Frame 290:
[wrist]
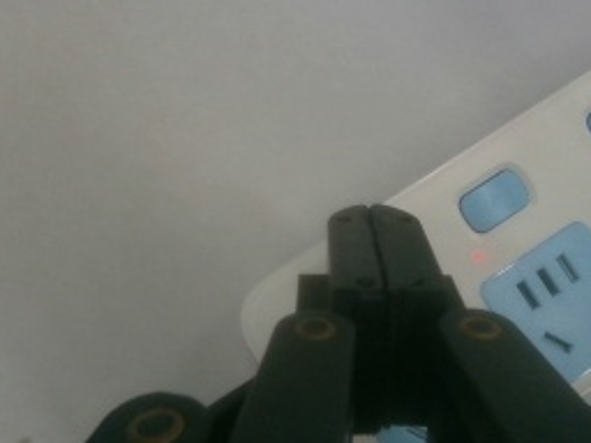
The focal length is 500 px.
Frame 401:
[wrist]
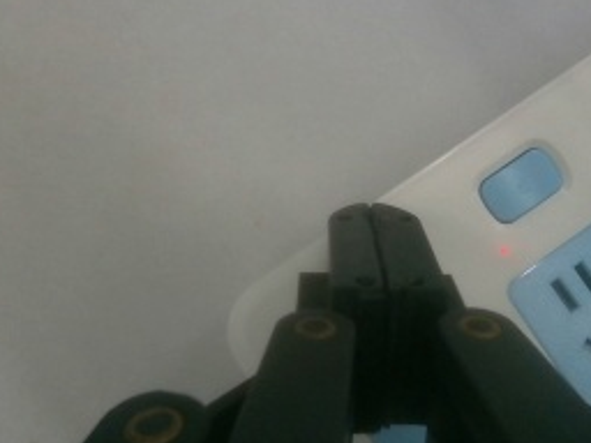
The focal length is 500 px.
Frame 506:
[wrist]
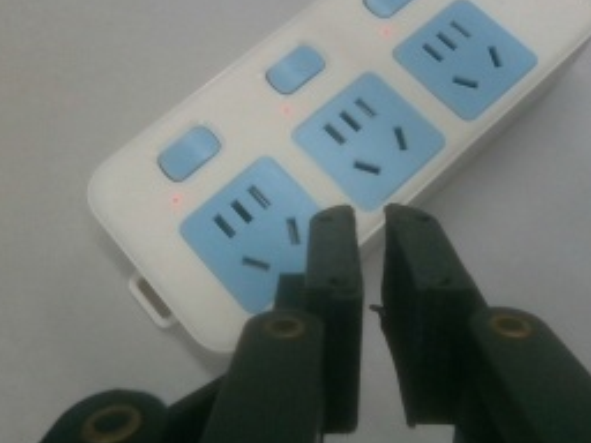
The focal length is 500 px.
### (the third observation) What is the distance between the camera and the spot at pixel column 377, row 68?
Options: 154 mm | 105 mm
154 mm

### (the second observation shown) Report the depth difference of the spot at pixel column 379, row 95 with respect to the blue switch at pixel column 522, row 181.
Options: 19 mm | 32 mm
32 mm

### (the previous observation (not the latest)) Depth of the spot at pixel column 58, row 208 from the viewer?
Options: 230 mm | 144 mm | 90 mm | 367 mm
144 mm

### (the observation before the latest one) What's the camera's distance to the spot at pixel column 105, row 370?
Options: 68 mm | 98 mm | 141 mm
141 mm

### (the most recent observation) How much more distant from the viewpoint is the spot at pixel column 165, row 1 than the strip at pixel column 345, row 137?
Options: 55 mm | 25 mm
55 mm

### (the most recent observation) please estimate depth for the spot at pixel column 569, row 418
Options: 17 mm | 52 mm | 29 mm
52 mm

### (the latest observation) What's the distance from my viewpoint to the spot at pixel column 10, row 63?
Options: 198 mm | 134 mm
198 mm

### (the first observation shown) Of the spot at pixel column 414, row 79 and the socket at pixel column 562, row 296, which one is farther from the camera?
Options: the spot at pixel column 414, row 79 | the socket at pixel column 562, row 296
the spot at pixel column 414, row 79

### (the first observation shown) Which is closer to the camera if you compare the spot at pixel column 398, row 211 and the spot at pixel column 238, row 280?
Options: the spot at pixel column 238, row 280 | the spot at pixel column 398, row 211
the spot at pixel column 398, row 211

